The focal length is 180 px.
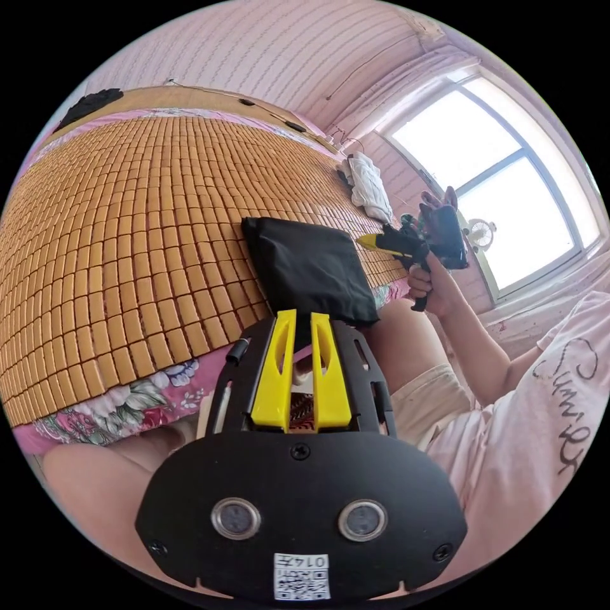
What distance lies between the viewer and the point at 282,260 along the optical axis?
25.3 centimetres

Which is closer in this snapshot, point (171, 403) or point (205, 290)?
point (171, 403)

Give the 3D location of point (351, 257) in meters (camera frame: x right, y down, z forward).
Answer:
(0.102, -0.124, 0.393)

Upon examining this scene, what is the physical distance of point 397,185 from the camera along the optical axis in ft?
4.389

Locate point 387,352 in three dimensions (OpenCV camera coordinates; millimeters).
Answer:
(185, 97, 385)

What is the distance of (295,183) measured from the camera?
1.512ft

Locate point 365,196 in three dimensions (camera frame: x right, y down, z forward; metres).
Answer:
(0.250, -0.495, 0.653)

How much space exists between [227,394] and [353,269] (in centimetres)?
36.6

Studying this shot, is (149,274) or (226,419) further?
(149,274)

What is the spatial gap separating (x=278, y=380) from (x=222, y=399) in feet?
0.084

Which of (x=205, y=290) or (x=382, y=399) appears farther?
(x=205, y=290)

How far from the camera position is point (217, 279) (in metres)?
0.229

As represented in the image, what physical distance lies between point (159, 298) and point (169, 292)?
0.050 feet

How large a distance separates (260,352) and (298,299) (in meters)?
0.162

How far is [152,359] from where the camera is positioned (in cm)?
14.6

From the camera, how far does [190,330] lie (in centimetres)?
18.3

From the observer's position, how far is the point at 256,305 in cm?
25.0

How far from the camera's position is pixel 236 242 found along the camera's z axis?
0.271m

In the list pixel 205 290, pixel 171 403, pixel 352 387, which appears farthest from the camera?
pixel 205 290

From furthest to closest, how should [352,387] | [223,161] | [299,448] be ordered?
[223,161] > [352,387] > [299,448]

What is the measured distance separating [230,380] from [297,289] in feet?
0.613

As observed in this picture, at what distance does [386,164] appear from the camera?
1.316m

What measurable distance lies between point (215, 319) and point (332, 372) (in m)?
0.182
